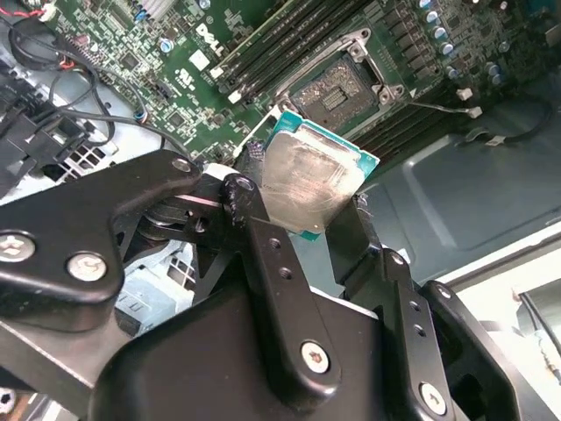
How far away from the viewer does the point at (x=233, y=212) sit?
4 in
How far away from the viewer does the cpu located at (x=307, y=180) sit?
6 in
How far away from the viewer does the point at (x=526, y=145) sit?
10 in
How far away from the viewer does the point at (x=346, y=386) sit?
3 in
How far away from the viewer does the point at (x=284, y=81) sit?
11 in
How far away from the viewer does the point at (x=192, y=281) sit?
14 in
